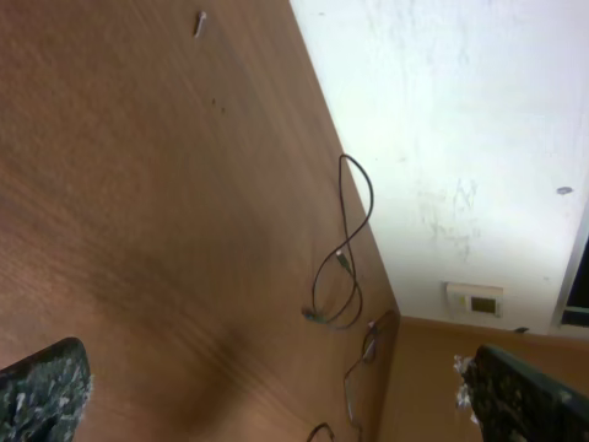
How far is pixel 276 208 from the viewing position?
19.51 inches

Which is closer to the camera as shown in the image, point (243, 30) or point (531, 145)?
point (243, 30)

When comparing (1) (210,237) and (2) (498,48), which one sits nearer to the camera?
(1) (210,237)

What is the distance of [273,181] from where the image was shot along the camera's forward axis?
1.596 ft

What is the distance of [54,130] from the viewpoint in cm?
24.4

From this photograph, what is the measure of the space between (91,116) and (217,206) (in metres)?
0.15

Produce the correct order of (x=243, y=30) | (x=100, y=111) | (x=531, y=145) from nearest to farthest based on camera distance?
(x=100, y=111), (x=243, y=30), (x=531, y=145)

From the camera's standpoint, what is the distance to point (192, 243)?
362 millimetres

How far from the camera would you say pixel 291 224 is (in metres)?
0.54

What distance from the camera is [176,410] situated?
0.35m

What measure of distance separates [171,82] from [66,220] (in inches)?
5.70

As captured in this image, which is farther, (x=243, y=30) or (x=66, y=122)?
(x=243, y=30)

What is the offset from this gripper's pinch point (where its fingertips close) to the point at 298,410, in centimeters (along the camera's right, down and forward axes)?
(0.9, 24.3, 48.4)

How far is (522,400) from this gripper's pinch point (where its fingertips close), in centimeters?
5.0

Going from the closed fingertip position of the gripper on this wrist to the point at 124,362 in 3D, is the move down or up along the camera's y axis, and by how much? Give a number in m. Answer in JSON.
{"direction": "down", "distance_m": 0.074}

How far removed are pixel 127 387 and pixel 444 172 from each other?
0.57m

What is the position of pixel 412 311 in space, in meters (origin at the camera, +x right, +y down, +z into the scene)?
(0.335, 0.256, 1.132)

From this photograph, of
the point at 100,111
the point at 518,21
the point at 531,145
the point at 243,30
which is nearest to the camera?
the point at 100,111

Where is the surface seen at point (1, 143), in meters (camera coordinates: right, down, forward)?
(-0.163, -0.044, 0.218)

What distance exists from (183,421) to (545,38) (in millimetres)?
556

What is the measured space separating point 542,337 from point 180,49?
109.0cm

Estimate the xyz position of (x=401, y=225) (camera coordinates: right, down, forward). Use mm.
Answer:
(221, 9, 823)

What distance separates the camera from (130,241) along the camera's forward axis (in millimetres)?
299

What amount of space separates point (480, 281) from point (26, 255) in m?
0.89

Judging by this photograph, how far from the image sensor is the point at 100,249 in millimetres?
277

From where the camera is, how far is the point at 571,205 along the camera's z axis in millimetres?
640

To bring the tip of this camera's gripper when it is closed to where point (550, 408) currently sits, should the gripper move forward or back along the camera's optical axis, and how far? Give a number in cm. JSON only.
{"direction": "back", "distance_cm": 2.5}
